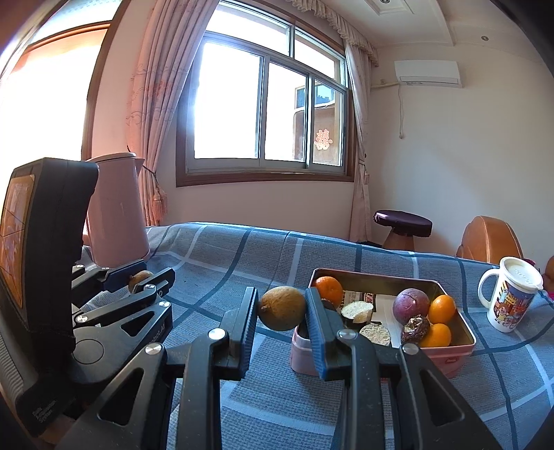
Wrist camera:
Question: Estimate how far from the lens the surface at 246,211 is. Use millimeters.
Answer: Around 1421 millimeters

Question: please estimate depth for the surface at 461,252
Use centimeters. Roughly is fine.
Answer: Around 138 centimeters

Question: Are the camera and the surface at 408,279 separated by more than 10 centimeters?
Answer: Yes

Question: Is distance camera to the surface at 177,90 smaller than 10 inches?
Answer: No

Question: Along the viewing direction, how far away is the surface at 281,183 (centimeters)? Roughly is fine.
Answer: Around 156 centimeters

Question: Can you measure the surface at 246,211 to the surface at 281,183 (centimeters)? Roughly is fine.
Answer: Around 36 centimeters

